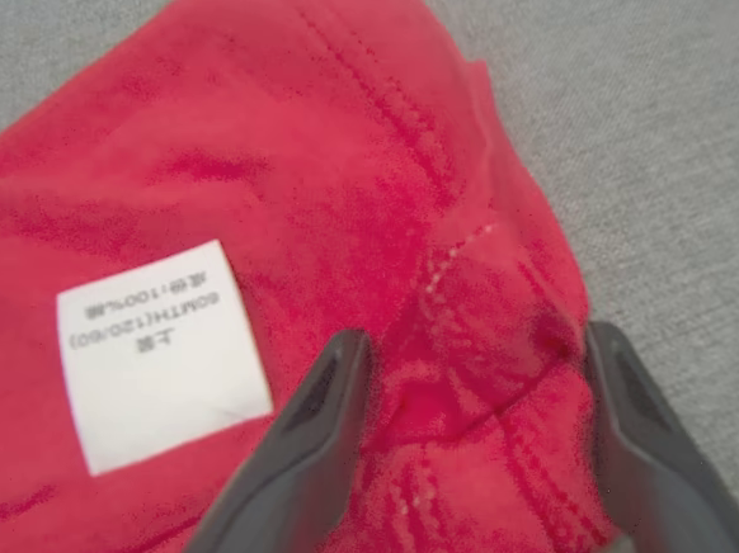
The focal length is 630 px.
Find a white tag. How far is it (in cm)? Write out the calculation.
Location: (161, 351)
Opposite edges: (66, 388), (249, 325)
Size in pixels = √((249 - 66)² + (388 - 325)²) = 194 px
Real size ≈ 2.9 cm
Distance = focal length · real size / size in pixels = 630 · 2.9 / 194 = 9.4 cm
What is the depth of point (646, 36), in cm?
13.0
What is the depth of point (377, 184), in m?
0.106
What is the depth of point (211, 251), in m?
0.104
